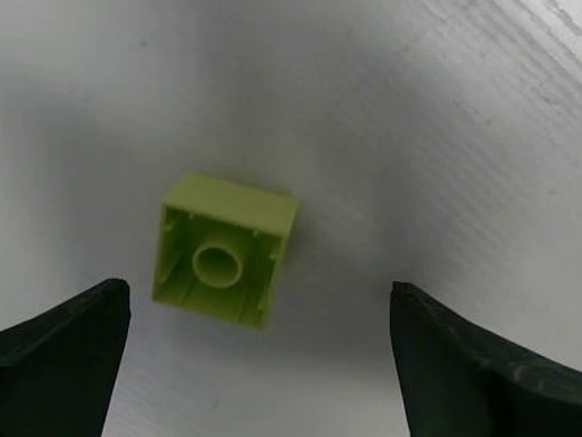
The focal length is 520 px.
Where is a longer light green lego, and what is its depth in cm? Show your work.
Location: (225, 230)
Opposite edges: (202, 312), (235, 184)
Apparent size = sqrt((235 - 202)^2 + (312 - 184)^2) = 132 px
Physical size: about 3.5 cm
Depth = focal length * physical size / apparent size = 520 * 3.5 / 132 = 13.8 cm
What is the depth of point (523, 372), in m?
0.08
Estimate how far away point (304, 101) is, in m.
0.13
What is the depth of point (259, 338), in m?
0.17
